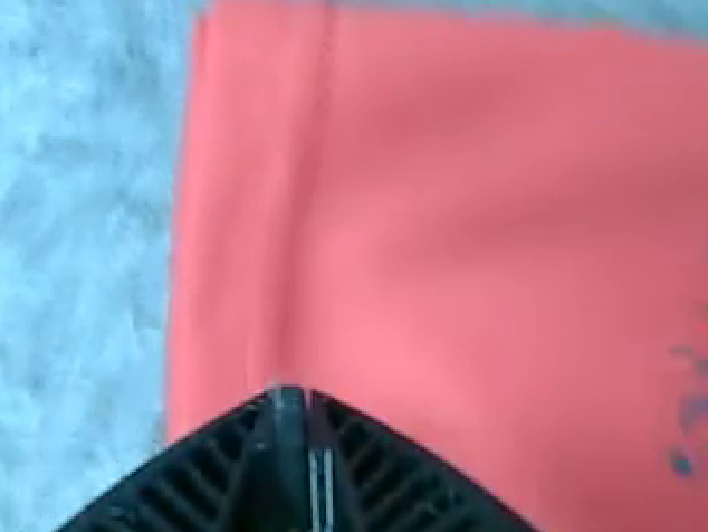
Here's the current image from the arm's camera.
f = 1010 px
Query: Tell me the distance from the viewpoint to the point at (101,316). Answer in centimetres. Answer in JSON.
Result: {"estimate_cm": 17.6}
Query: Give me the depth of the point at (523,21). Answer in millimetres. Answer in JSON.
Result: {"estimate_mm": 162}
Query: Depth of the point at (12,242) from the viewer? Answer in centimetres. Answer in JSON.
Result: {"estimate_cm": 17.4}
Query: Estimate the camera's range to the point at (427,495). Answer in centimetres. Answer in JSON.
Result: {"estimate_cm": 10.7}
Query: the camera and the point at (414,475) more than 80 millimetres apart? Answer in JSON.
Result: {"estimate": true}
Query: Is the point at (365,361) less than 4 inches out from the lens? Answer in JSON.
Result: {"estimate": false}
